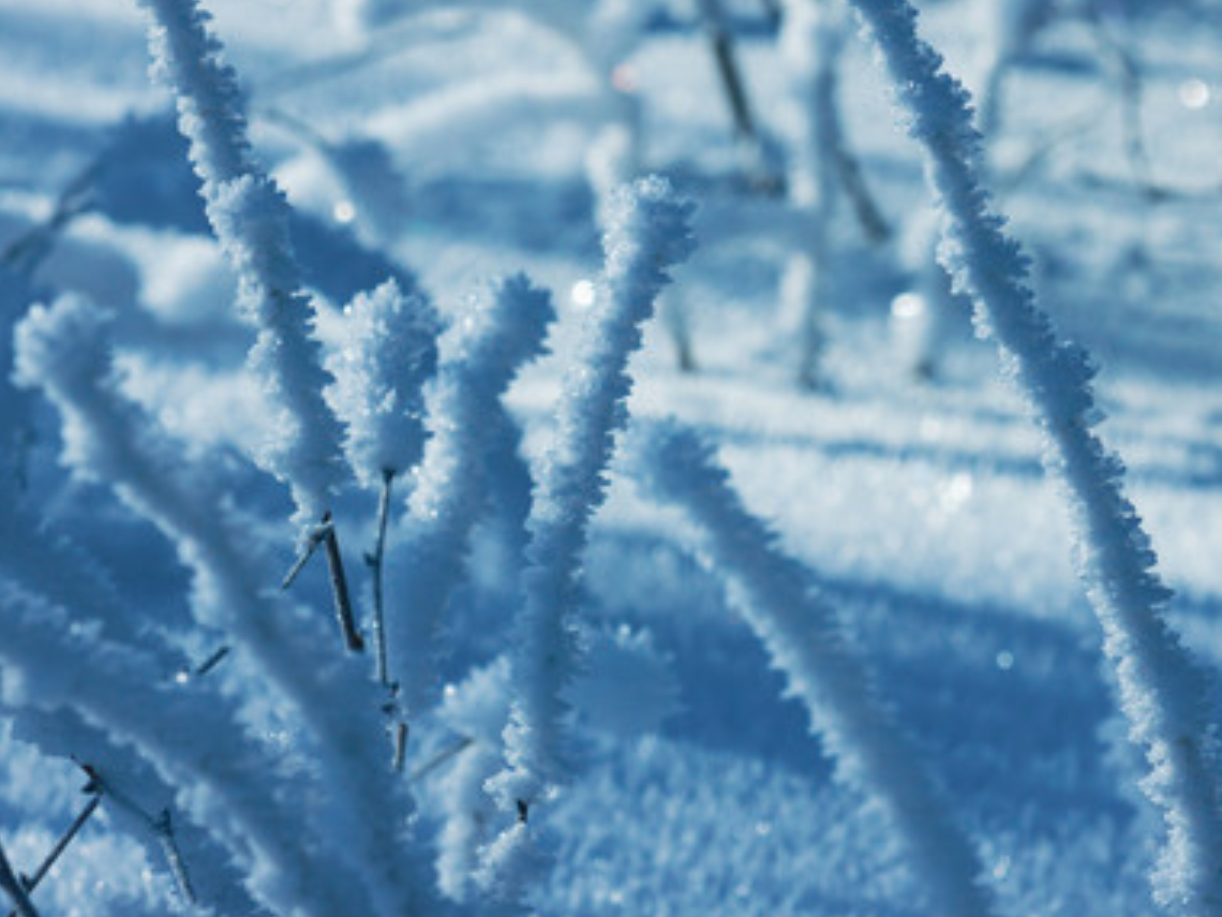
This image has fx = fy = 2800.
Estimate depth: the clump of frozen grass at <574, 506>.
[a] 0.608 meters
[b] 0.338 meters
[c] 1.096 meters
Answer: [a]
